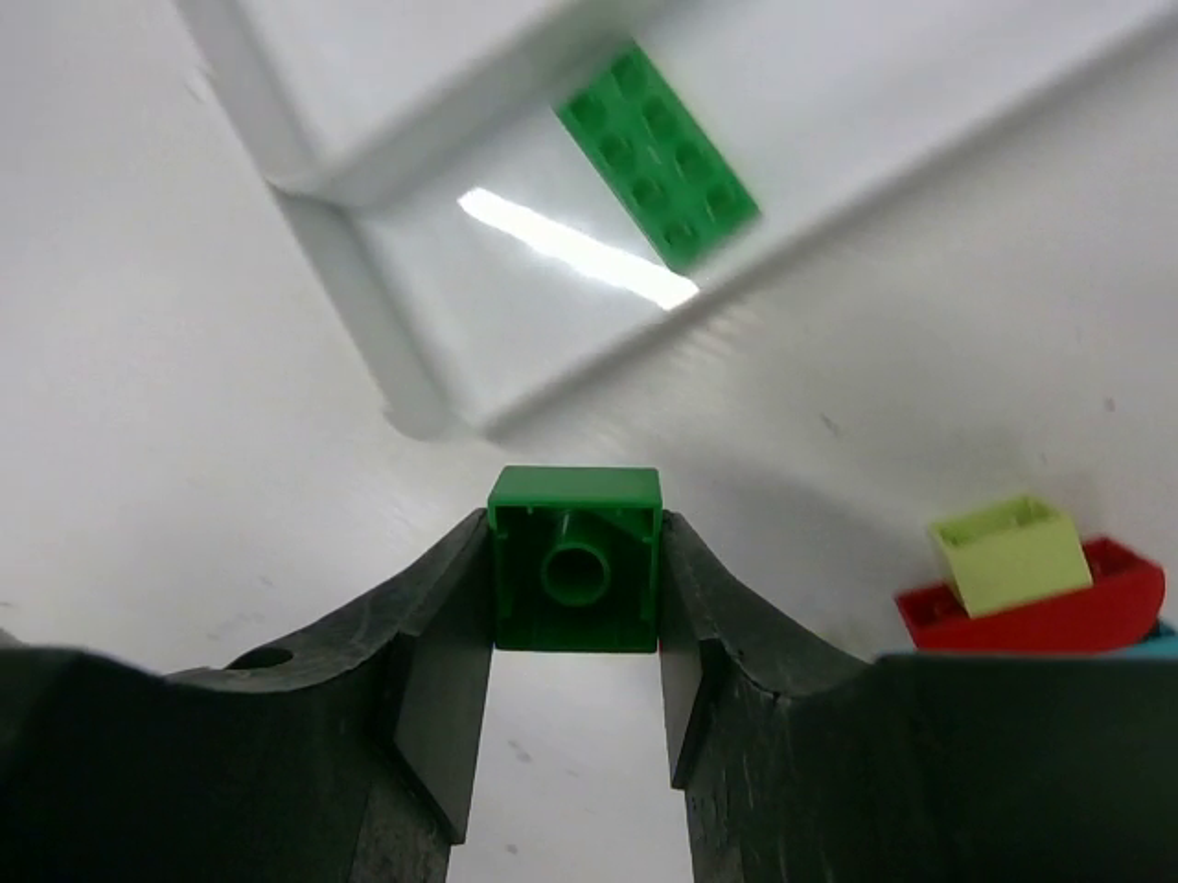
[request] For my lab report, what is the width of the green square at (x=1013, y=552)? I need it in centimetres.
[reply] around 3.2 centimetres
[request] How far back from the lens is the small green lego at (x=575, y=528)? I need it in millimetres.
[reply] around 134 millimetres
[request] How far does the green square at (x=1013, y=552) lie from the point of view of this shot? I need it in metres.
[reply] around 0.188 metres
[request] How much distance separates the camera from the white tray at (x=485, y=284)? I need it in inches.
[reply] around 9.5 inches
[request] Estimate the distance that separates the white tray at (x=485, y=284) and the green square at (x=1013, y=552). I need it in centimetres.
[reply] around 17.6 centimetres
